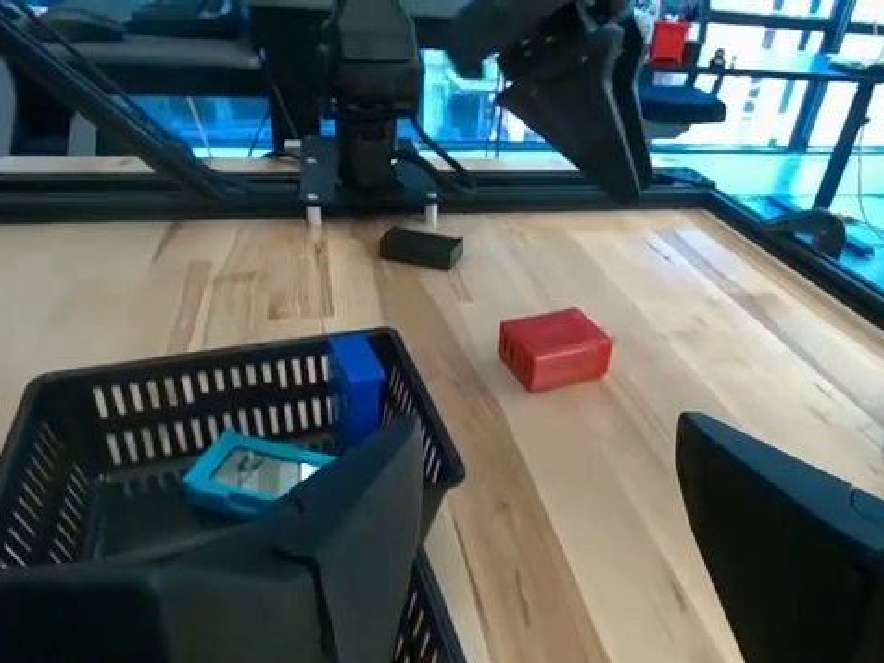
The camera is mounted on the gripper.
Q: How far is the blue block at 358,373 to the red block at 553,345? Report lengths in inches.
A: 5.4 in
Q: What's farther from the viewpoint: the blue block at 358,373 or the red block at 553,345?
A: the red block
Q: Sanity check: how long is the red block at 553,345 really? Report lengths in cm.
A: 6.6 cm
